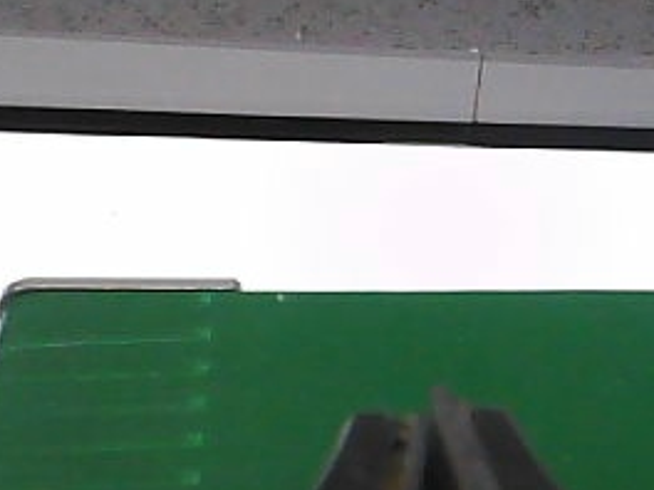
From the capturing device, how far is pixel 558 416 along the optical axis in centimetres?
38.2

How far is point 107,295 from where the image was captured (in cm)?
42.1

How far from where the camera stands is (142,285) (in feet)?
1.391

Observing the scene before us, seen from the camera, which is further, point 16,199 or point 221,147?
point 221,147

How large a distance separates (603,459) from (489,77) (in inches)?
10.59

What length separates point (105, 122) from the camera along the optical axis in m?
0.619

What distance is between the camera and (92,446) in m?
0.371

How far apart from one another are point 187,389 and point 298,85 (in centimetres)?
24.8

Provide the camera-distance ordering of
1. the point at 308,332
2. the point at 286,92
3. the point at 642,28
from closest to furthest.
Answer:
the point at 308,332
the point at 642,28
the point at 286,92

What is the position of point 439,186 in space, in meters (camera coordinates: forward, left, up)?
(0.587, -0.055, 0.028)

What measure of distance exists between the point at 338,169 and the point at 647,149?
6.36 inches

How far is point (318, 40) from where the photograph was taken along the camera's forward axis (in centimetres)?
57.5

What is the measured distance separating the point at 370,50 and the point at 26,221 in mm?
178

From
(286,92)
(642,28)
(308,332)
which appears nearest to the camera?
(308,332)

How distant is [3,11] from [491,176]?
242mm

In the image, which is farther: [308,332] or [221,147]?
[221,147]

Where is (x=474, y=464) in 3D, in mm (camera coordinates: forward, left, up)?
(102, -12, -18)

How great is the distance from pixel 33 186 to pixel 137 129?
6.5 cm

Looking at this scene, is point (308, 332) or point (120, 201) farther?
point (120, 201)

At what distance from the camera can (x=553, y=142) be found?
24.25 inches

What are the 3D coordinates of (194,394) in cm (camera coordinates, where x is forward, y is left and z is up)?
(38.8, 4.1, -4.7)

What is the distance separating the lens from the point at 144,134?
24.25 inches

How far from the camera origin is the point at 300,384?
1.284 ft
